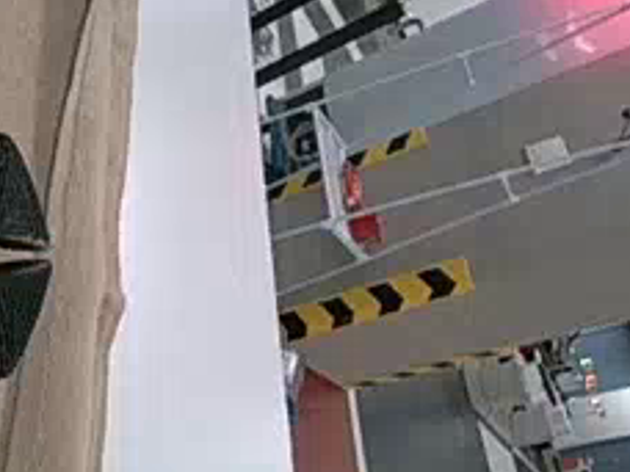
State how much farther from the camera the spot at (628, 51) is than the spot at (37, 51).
About 1.93 m.

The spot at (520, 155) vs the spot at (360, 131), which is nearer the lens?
The spot at (520, 155).

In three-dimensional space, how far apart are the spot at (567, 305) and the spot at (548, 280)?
About 0.26 m.

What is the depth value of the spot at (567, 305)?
About 2.36 m.

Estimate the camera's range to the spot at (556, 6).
About 2.50 m.

